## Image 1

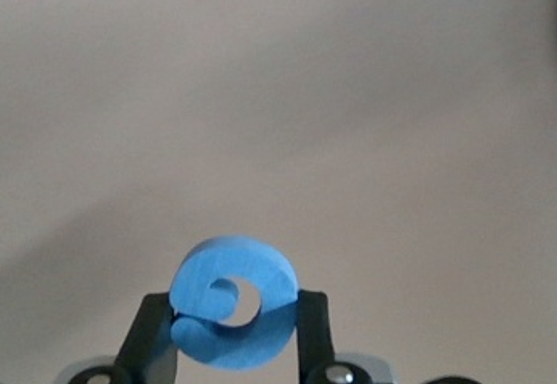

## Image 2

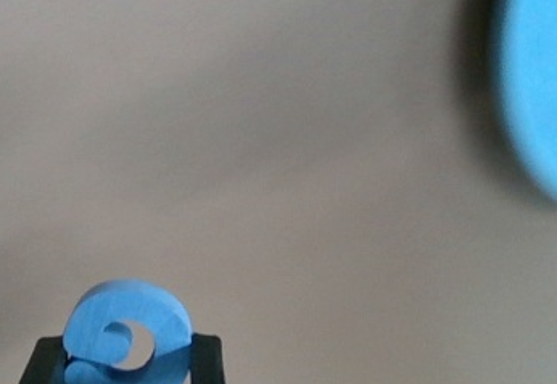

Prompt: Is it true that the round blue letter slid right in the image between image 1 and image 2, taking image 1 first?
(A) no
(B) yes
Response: (A) no

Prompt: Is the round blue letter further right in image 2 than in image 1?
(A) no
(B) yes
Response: (A) no

